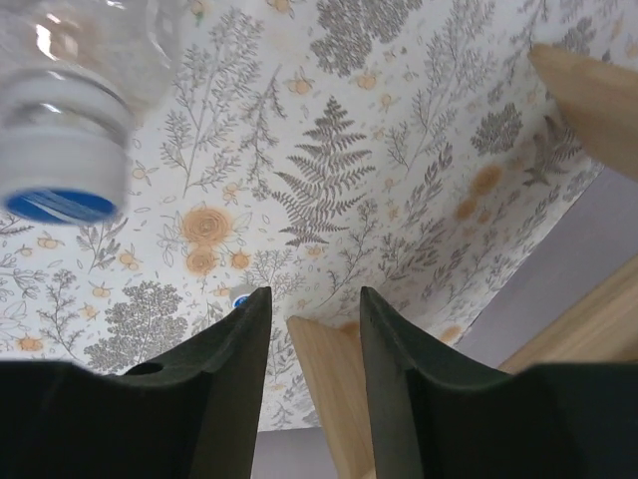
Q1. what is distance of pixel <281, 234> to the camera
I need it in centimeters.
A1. 40.1 cm

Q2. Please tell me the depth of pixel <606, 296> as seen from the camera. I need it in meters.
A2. 0.253 m

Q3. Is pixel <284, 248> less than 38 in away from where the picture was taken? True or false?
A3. true

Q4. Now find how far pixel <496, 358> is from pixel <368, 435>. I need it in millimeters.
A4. 320 mm

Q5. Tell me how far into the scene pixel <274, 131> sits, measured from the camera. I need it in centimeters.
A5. 33.2 cm

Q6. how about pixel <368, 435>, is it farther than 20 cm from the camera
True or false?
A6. true

